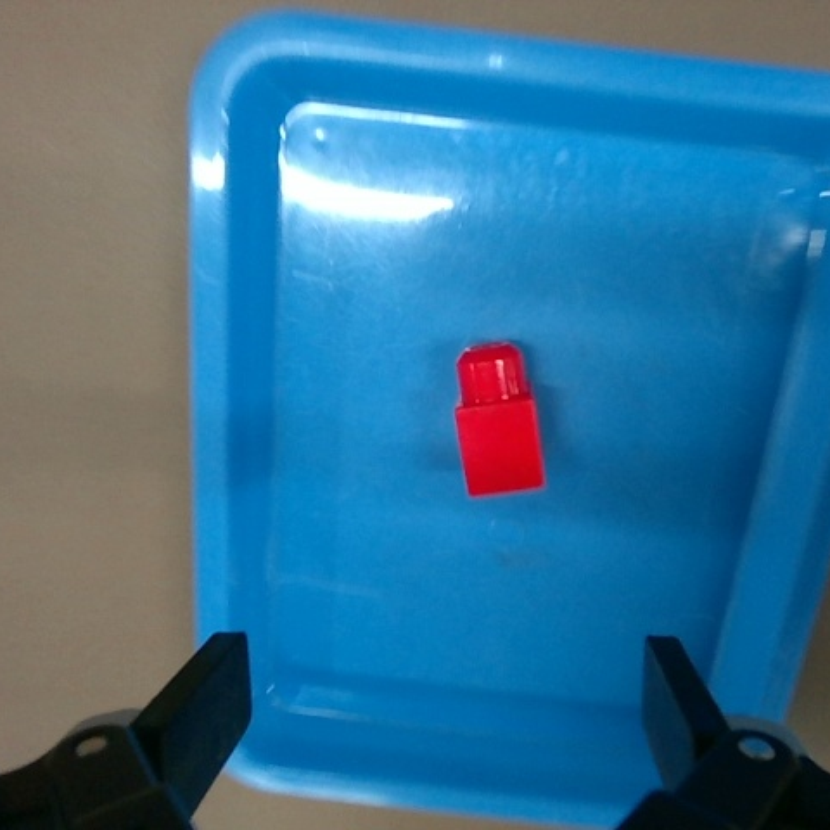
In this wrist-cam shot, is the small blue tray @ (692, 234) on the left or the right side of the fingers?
Right
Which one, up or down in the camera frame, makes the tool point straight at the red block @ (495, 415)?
Up
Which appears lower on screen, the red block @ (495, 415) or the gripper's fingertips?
The gripper's fingertips
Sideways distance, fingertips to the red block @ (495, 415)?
Right 1.3 cm
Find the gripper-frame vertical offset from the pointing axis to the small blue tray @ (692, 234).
Up 12.8 cm
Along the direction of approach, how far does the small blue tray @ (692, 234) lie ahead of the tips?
11.4 cm
